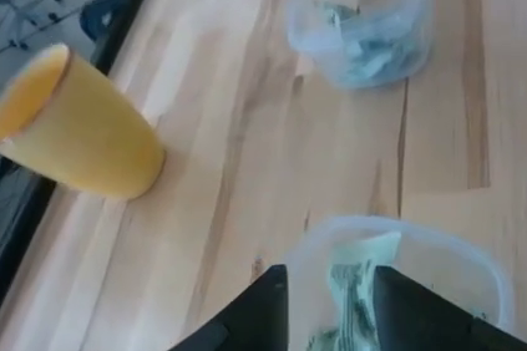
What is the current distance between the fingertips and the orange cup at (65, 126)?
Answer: Roughly 9.1 inches.
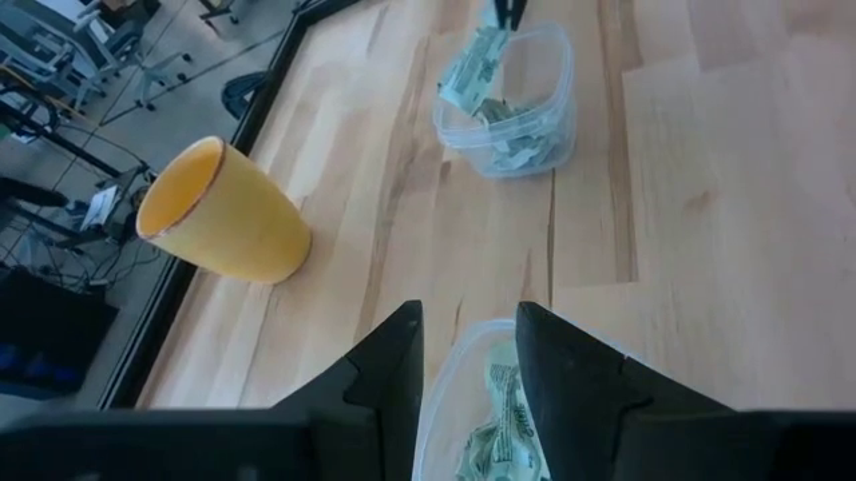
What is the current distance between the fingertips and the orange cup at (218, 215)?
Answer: Roughly 9.1 inches.
